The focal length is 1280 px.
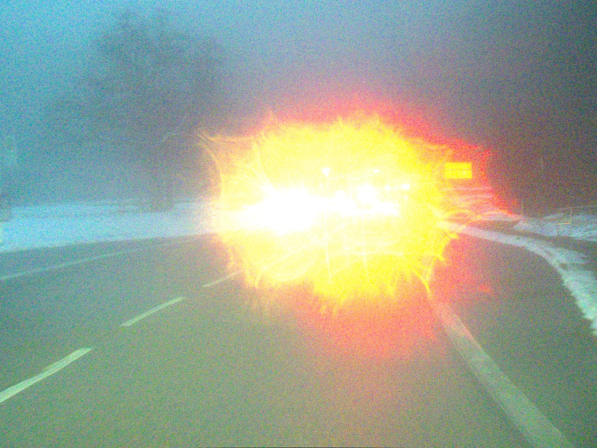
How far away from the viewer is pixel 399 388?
405 inches

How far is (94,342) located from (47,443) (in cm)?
485

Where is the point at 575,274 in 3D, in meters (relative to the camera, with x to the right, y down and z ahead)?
(5.59, 1.01, 25.84)

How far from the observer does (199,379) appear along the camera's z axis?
1019 cm

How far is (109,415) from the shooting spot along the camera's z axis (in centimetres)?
853

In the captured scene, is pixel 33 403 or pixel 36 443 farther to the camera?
pixel 33 403

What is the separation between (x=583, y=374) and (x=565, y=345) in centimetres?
236

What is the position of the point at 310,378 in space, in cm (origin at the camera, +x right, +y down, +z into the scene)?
(10, 127, 1059)

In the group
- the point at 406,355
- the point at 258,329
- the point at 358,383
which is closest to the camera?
the point at 358,383

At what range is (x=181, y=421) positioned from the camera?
27.7ft

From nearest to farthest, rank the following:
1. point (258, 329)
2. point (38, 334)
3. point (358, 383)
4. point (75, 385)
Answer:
point (75, 385) → point (358, 383) → point (38, 334) → point (258, 329)

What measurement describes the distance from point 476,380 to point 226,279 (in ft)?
35.5

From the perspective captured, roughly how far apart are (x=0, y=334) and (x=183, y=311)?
3.26 m

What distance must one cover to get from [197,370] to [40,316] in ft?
15.7

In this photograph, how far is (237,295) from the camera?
18476mm

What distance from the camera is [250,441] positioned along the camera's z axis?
7.96 m

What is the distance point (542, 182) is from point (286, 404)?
201ft

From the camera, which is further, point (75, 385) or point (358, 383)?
point (358, 383)

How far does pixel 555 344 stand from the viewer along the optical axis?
13926mm

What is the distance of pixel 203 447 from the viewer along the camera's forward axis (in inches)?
297

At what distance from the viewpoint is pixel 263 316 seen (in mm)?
15744

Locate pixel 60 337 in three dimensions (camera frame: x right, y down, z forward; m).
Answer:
(-2.39, 1.13, 12.81)

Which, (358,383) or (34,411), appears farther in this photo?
(358,383)
